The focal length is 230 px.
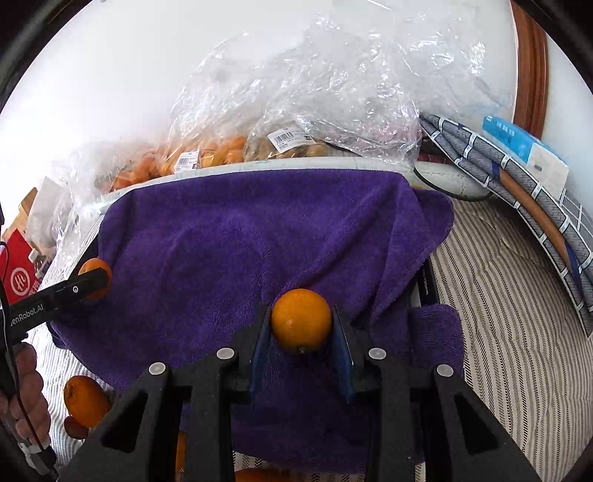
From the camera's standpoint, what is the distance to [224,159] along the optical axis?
0.906 feet

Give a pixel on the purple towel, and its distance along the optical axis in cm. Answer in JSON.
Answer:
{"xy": [237, 237], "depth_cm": 19.3}

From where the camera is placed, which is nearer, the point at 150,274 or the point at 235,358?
the point at 235,358

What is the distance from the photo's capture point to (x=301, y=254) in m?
0.167

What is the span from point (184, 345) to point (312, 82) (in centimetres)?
32.1

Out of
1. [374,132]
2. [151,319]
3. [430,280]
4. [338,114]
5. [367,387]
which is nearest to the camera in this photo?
[367,387]

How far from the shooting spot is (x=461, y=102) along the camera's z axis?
0.447 ft

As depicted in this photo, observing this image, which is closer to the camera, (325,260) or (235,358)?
(235,358)

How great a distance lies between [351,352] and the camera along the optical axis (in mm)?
77

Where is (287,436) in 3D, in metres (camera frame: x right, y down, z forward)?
(-0.006, 0.092, 0.087)

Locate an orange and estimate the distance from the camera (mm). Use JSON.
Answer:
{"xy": [301, 319], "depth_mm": 98}

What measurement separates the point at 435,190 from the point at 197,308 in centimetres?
21.8

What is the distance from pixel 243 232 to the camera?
19.5 cm

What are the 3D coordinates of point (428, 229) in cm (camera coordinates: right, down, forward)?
(8.6, -1.5, 13.6)

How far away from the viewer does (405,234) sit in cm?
14.1

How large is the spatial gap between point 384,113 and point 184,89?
1.080 ft

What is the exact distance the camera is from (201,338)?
0.443 ft

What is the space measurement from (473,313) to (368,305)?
0.084 m

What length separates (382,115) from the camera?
7.98 inches
